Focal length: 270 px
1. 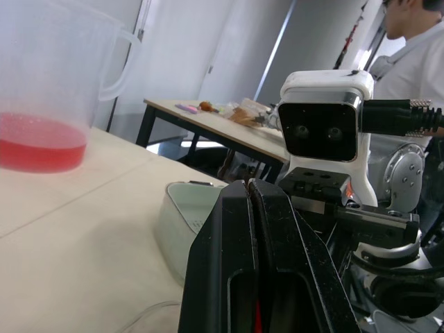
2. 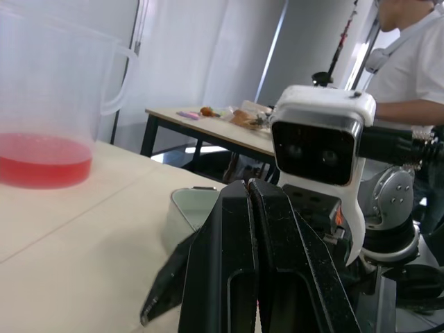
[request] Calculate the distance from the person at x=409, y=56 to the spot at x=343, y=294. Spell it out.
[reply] one hundred fifteen centimetres
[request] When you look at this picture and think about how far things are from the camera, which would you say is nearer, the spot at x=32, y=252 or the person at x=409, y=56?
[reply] the spot at x=32, y=252
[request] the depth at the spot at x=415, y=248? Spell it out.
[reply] twenty-seven centimetres
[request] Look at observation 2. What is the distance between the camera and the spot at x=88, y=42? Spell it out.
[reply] forty-two centimetres
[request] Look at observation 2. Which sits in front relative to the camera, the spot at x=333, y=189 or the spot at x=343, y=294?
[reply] the spot at x=343, y=294
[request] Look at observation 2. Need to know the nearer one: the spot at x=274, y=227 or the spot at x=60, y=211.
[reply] the spot at x=274, y=227
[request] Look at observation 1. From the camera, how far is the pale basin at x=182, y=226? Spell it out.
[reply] thirty-one centimetres
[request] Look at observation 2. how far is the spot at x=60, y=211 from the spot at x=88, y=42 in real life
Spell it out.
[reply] twenty-six centimetres
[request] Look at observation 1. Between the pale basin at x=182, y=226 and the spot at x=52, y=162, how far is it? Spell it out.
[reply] twenty-eight centimetres
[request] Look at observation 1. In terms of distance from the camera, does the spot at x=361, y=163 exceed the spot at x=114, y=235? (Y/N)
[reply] N
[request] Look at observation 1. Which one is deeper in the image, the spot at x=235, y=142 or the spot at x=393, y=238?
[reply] the spot at x=235, y=142
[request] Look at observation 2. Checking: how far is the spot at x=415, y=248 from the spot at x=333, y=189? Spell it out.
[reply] nineteen centimetres
